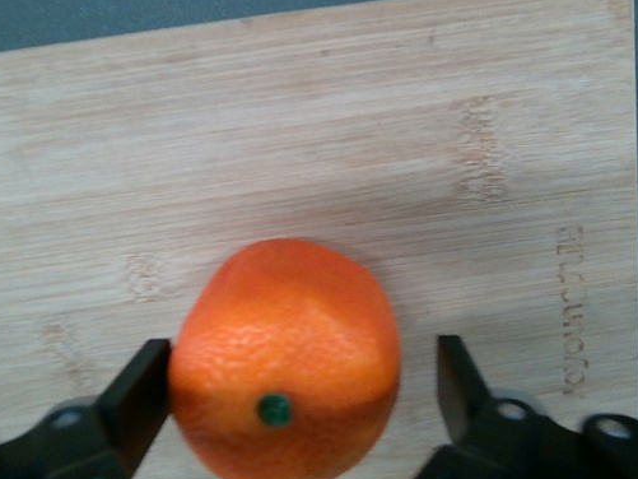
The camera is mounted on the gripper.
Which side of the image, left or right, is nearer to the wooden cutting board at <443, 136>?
Right.

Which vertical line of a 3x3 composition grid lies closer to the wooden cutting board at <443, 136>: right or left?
Right.

